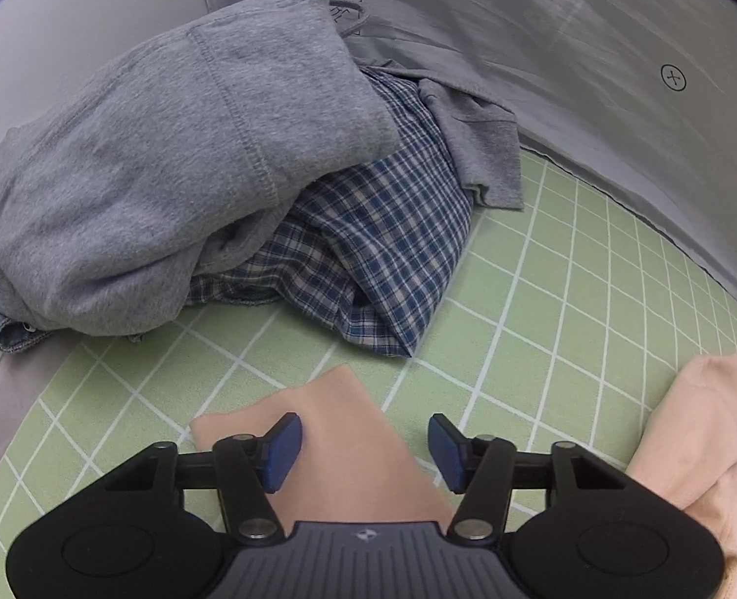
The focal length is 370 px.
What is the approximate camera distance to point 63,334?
0.172m

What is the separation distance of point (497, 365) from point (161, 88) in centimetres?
21.2

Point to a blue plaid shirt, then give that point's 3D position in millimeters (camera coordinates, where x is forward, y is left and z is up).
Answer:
(385,252), at (171, -8, 22)

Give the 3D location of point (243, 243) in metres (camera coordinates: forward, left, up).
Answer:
(0.153, 0.054, 0.025)

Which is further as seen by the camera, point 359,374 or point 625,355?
point 625,355

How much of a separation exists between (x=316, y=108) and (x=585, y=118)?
32.7 cm

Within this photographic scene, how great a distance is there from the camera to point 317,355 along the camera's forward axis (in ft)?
0.598

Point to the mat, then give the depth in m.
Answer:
[537,322], 0.209 m

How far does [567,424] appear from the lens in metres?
0.170

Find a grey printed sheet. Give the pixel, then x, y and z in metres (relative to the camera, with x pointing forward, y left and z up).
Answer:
(611, 77), at (0.253, -0.238, 0.228)

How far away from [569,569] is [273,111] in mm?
161

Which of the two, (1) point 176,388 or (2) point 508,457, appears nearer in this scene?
(2) point 508,457

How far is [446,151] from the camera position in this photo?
8.89 inches

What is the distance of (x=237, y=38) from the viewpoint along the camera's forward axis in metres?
0.124

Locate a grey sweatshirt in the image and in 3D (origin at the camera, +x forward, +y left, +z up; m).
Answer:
(179, 165), at (0.118, 0.070, 0.052)

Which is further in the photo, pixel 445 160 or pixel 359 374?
pixel 445 160

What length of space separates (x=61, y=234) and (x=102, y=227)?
26 mm

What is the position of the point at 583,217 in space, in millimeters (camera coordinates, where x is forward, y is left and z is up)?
(288, -196, 79)

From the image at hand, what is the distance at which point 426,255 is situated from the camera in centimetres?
19.1

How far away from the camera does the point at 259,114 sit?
12.4 centimetres

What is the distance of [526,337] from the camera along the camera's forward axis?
20.1 centimetres
